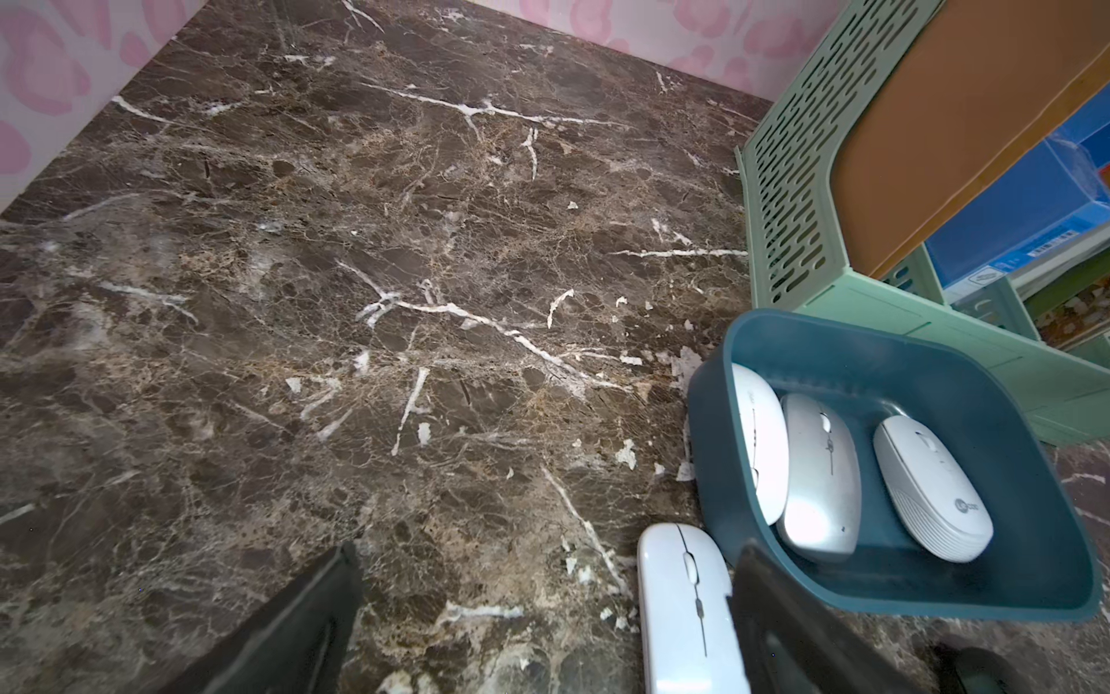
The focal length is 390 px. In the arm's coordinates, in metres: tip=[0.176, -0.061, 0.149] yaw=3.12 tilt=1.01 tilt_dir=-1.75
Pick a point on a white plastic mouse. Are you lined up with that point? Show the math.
White plastic mouse: pixel (938, 504)
Spot straight below the gripper: (481, 576)
Offset right in the image: about 0.308 m
Offset up in the image: about 0.041 m
Image right, in the arm's axes = (cos(yaw), sin(yaw)) = (cos(3.12), sin(3.12)) = (-1.000, 0.022)
Image up, in the arm's axes = (-sin(yaw), cos(yaw)) = (-0.022, -1.000)
Move = offset right * image right + offset up * image up = 0.308 * (-1.000, 0.022) + 0.041 * (-0.022, -1.000) = (-0.309, -0.034) m
Goal = tip + move = (0.176, -0.061) + (-0.309, -0.034) = (-0.133, -0.095) m
Distance to move = sqrt((-0.309)^2 + (-0.034)^2) = 0.311 m
Lined up (within 0.02 m)? 0.311 >= 0.02, so no
